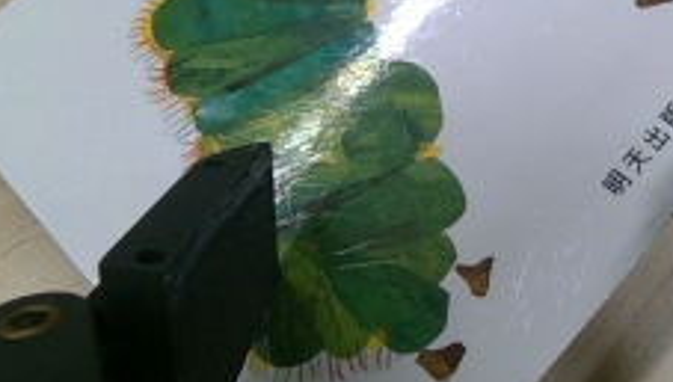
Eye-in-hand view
the surface at (401, 158) distance from lens ... 10.4cm
the green caterpillar near (345, 69) distance from lens ... 11.3cm
the surface at (449, 81) distance from lens ... 10.9cm
the surface at (120, 297) distance from lens ... 6.9cm
the surface at (585, 7) distance from lens ... 11.1cm
the surface at (458, 31) distance from lens ... 11.4cm
depth of the surface at (28, 170) ... 12.0cm
